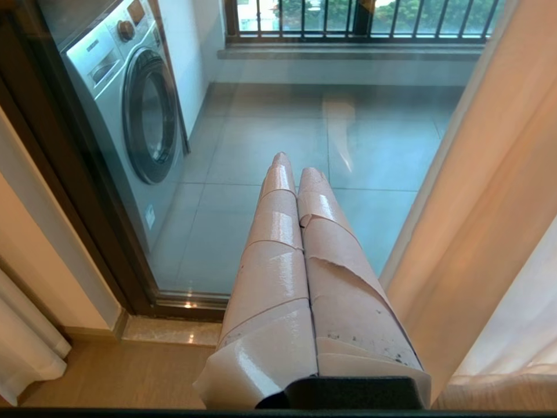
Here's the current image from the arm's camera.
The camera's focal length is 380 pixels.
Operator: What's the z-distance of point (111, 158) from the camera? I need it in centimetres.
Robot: Looks like 89.2 centimetres.
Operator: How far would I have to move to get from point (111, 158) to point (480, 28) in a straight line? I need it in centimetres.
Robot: Roughly 79.4 centimetres.
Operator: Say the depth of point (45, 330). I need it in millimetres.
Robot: I'd say 1150 millimetres.
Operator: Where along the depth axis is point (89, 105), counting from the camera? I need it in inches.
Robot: Looks like 31.1 inches.
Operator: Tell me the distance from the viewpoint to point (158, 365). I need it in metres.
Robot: It's about 1.224 metres away.
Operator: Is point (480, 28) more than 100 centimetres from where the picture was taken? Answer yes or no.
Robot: no
